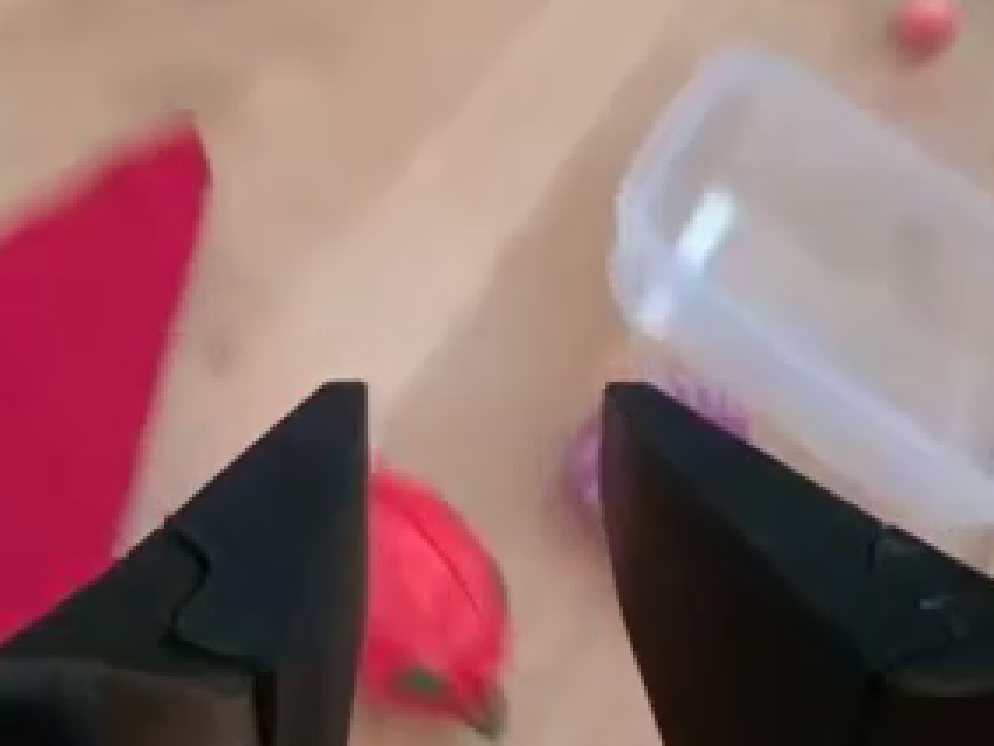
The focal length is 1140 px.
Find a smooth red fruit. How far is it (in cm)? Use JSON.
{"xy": [432, 653], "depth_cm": 27.2}
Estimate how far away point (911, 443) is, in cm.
35.8
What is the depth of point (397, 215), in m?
0.387
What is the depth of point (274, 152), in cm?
38.7
